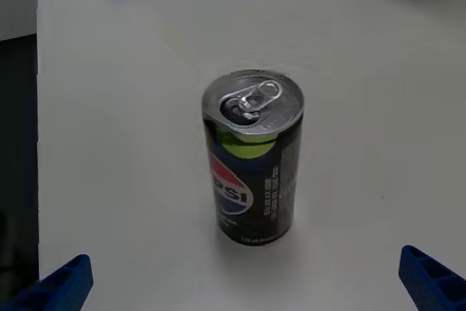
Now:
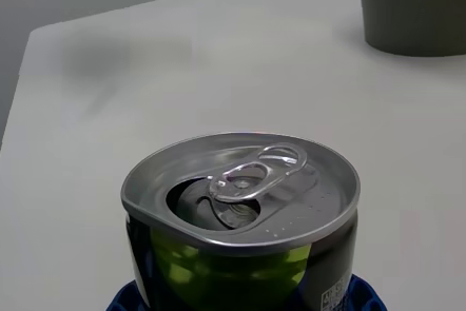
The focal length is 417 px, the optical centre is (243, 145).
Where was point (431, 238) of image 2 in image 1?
[369, 136]
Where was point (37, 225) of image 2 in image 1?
[85, 92]
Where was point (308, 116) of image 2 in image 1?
[301, 30]
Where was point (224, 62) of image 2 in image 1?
out of view
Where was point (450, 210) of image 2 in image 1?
[388, 119]
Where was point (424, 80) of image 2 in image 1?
[401, 12]
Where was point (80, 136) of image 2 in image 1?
[108, 21]
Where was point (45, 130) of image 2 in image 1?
[76, 11]
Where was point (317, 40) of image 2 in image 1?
out of view
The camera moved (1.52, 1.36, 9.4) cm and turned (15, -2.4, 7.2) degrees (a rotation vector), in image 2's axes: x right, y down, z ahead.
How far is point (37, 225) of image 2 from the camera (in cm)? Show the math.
In image 1: (85, 92)
Lens distortion: small
With the camera's turn undone = (85, 92) rotated by (-15, 2.4, -7.2) degrees = (105, 221)
Shift in x = 105 - 37 = 68 px
Pixels from centre = 105 - 243 = -138 px
Depth = (focal length * move right - pixels from centre * move ahead) / shift = (417 * 1.52 - (-138) * 9.4) / 68 = (633.84 - (-1297.2)) / 68 = 1931.04 / 68 = 28.4 cm
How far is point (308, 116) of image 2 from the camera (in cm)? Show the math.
In image 1: (301, 30)
Lens distortion: small
With the camera's turn undone = (301, 30) rotated by (-15, 2.4, -7.2) degrees = (309, 134)
Shift in y = 134 - 116 = 18 px
Pixels from centre = 134 - 145 = -11 px
Depth = (focal length * move down - pixels from centre * move ahead) / shift = (417 * 1.36 - (-11) * 9.4) / 18 = (567.12 - (-103.4)) / 18 = 670.52 / 18 = 37.3 cm
